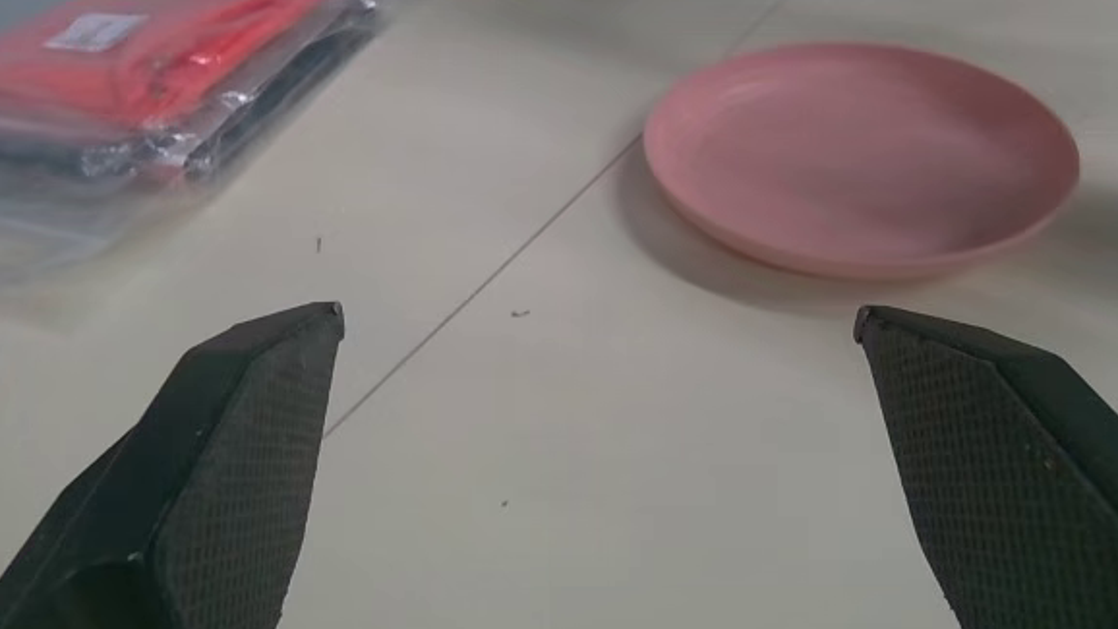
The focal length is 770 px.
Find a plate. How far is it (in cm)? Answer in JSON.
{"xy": [857, 155], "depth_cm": 38.0}
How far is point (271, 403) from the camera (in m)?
0.078
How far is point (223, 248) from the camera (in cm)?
40.1
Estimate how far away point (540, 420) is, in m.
0.291
